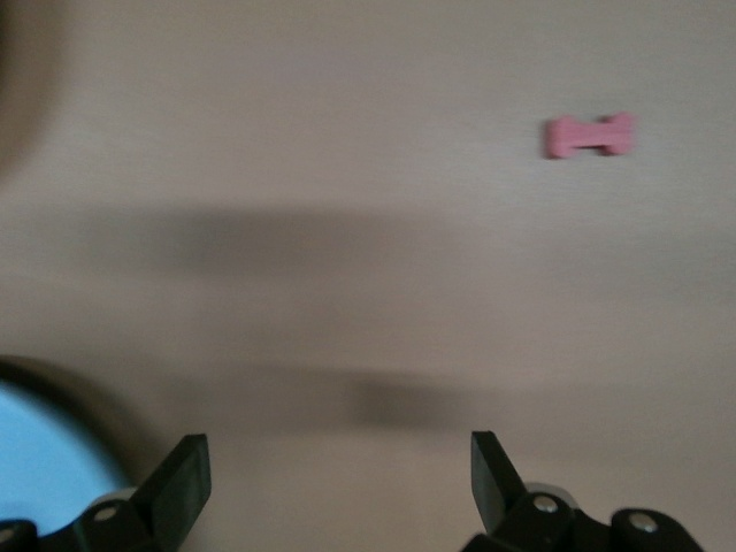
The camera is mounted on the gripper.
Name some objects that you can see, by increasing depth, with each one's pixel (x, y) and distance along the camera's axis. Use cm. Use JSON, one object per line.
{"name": "pink bone-shaped toy", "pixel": [613, 135], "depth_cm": 19.3}
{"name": "blue round object", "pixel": [52, 467], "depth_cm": 23.2}

